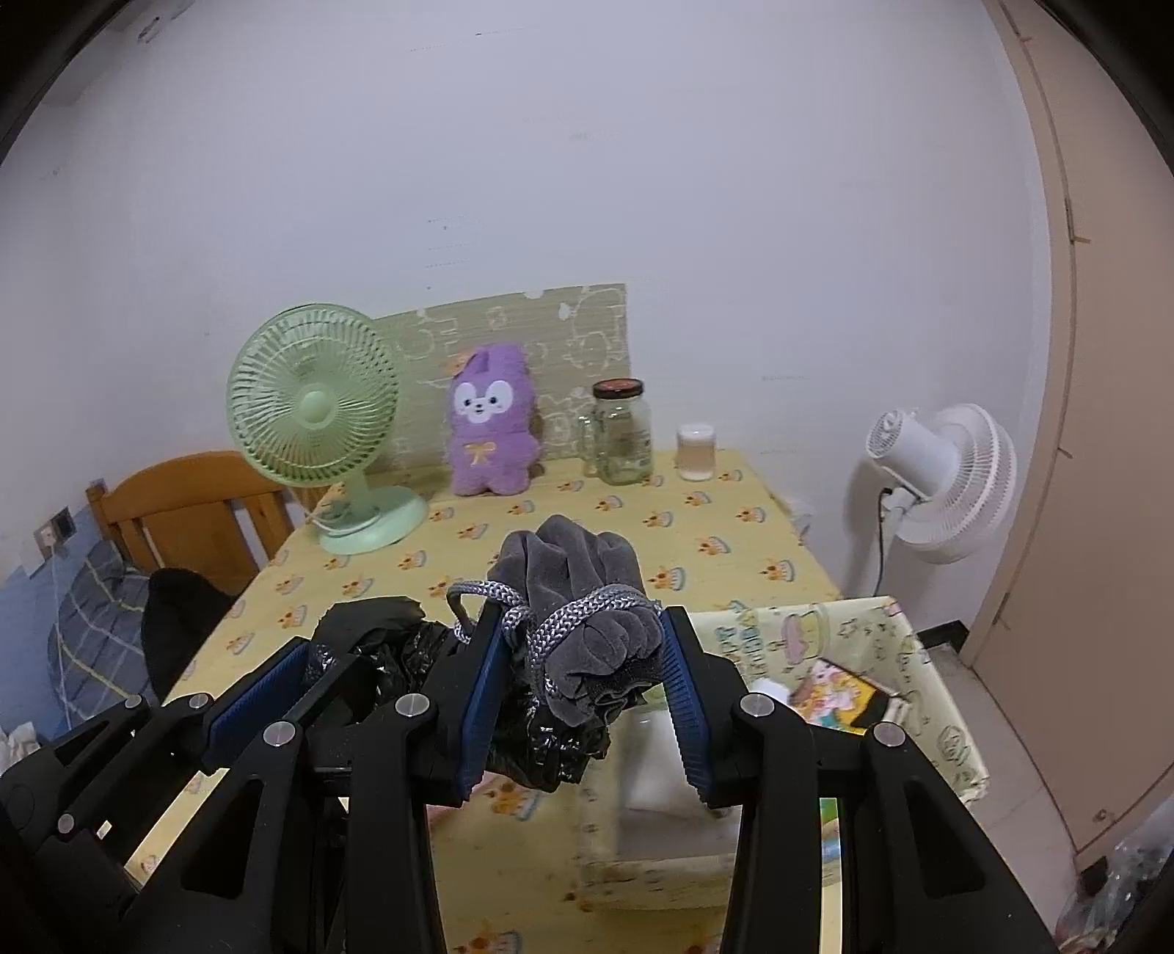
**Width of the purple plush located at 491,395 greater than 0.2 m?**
no

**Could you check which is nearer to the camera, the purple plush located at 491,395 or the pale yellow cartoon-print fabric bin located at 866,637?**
pale yellow cartoon-print fabric bin

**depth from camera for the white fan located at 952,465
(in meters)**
0.552

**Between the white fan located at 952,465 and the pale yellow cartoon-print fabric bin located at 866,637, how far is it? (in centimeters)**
52.9

